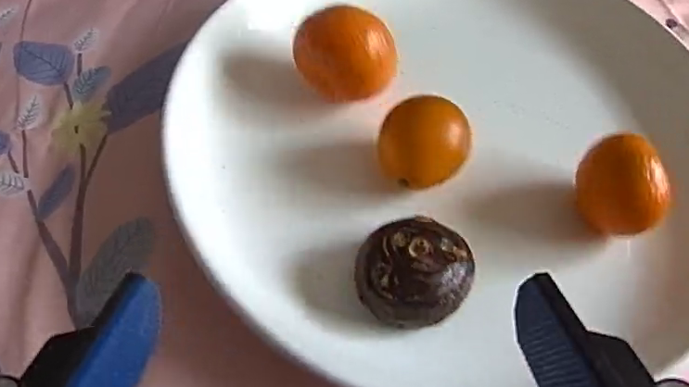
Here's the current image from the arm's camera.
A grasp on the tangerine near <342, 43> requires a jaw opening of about 4.5 centimetres.
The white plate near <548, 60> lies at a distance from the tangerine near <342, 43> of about 12.0 centimetres.
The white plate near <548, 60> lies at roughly 28.6 centimetres from the camera.
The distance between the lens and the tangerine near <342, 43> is 23.8 centimetres.
